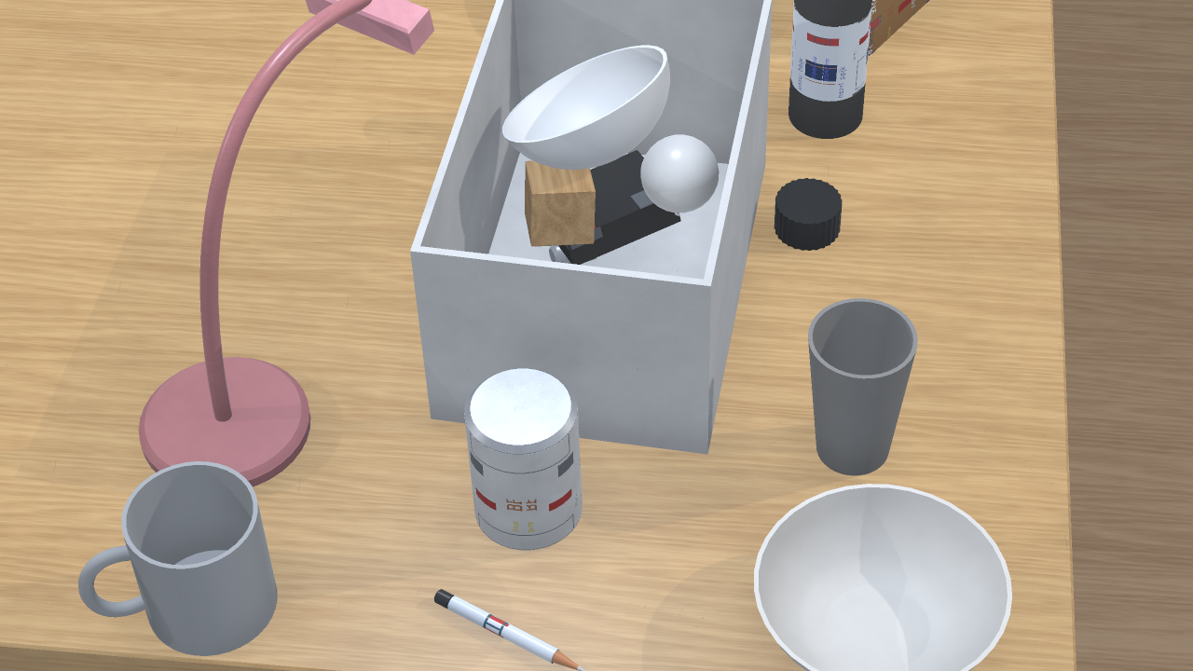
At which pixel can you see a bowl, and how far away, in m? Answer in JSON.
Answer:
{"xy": [882, 582], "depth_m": 1.475}

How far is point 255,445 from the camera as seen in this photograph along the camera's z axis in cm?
155.1

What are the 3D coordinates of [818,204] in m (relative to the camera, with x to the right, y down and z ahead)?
(0.169, -0.099, 1.686)

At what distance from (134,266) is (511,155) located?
0.30 m

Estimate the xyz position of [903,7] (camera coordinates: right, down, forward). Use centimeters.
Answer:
(25.6, -27.3, 185.5)

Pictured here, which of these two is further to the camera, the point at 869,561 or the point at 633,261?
the point at 633,261

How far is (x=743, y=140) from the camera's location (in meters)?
1.54

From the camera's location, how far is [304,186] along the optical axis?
175.5 centimetres

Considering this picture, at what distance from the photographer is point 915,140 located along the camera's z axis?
177.4cm

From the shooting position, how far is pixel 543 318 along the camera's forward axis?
1.49 metres

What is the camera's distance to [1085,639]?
2.50 metres

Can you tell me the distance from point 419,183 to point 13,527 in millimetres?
427

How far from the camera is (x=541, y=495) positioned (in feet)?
4.79

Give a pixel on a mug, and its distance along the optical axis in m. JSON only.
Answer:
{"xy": [189, 533], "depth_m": 1.489}

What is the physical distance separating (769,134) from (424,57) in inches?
11.86

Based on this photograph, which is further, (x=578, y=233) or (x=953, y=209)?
(x=953, y=209)

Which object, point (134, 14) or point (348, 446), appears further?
point (134, 14)

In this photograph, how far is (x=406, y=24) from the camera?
150.1 cm

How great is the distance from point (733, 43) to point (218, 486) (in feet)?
1.70
